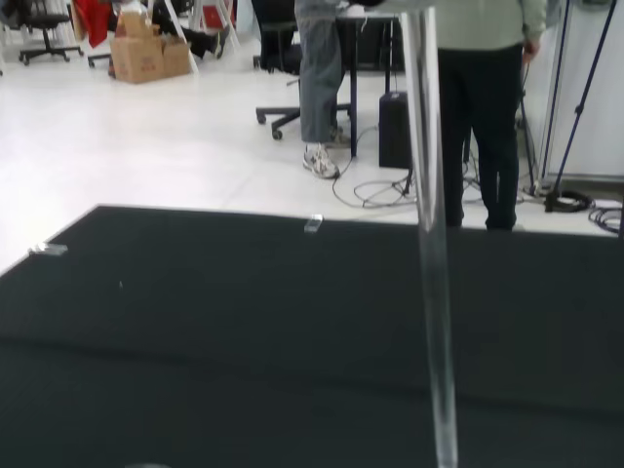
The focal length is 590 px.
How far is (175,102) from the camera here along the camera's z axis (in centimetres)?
466.2

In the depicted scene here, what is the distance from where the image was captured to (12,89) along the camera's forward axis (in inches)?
209.48

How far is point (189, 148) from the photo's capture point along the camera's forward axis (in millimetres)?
3629

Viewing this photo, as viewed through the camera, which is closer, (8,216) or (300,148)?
(8,216)

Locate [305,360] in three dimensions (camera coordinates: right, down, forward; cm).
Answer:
(-0.9, 11.9, 56.4)

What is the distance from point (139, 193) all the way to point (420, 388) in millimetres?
2697

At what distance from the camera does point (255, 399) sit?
0.52 meters

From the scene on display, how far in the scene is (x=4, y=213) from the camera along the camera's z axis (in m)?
2.86

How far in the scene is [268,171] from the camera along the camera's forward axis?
3.23 m

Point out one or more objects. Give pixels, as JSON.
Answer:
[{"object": "rod", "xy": [431, 254]}]

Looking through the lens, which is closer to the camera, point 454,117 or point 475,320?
point 475,320

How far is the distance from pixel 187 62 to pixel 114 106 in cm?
118.6

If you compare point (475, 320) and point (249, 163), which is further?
point (249, 163)

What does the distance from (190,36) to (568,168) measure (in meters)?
4.16

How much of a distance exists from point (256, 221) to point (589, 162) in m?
2.27

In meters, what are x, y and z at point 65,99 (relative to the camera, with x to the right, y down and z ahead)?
(-2.016, -1.096, 4.868)

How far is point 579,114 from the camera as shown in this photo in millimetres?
2526

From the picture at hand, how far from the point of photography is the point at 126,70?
525.3 cm
